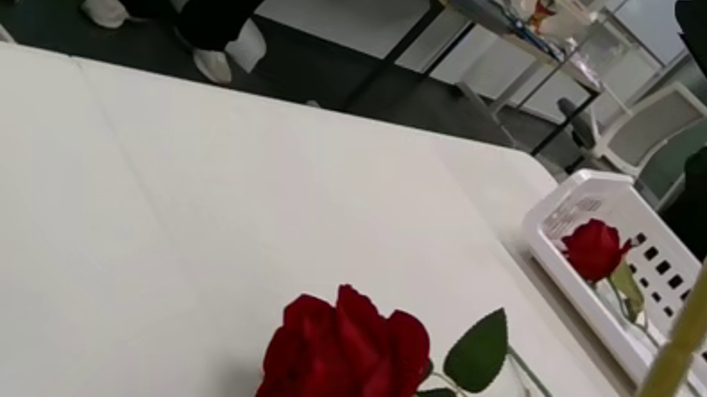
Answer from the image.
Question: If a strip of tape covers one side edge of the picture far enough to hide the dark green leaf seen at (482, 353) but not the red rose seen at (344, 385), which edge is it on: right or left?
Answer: right

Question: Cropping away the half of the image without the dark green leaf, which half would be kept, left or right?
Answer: right

